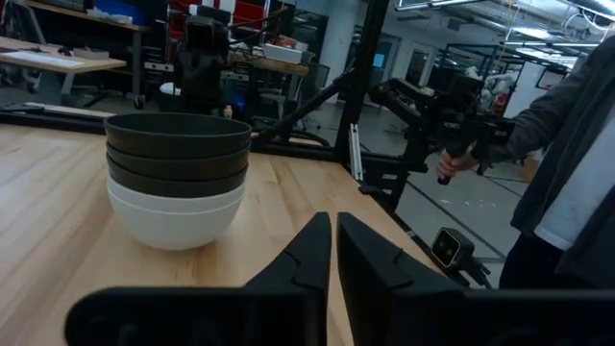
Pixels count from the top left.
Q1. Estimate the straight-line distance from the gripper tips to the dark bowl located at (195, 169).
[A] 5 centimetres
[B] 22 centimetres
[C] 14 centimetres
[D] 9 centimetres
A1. [B]

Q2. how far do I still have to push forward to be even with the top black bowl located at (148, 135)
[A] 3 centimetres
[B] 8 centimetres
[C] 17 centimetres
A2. [C]

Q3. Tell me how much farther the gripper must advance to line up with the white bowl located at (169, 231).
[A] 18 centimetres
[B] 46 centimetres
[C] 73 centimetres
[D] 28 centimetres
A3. [A]

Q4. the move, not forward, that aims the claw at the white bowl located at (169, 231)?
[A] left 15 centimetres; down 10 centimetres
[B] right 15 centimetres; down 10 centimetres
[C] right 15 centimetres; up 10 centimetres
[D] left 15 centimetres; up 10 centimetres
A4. [A]

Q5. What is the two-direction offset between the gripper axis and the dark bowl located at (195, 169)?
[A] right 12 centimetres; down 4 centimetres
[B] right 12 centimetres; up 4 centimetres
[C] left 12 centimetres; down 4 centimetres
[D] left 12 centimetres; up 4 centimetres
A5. [C]

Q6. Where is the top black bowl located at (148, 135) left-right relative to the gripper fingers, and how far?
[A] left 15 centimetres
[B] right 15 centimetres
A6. [A]

